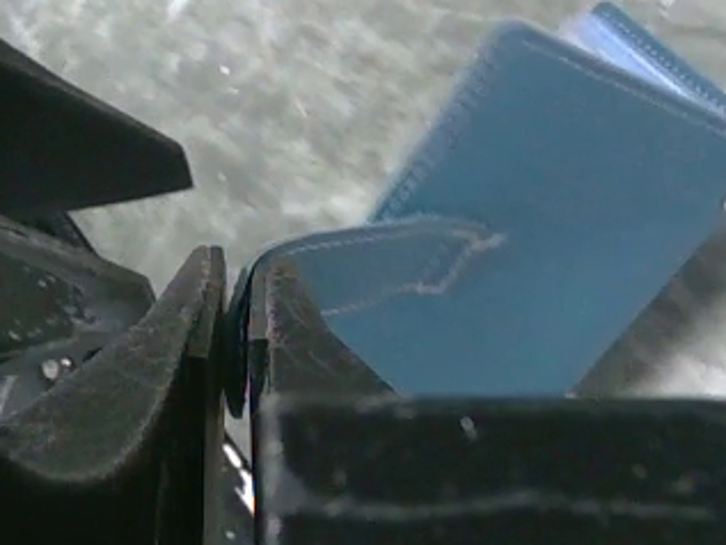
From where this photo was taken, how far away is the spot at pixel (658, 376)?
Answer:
The distance between the camera and the spot at pixel (658, 376) comes out to 0.259 m.
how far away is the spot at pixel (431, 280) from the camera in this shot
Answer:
The photo places the spot at pixel (431, 280) at a depth of 0.204 m.
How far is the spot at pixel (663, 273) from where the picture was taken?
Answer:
The spot at pixel (663, 273) sits 0.218 m from the camera.
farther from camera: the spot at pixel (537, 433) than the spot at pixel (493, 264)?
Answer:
no
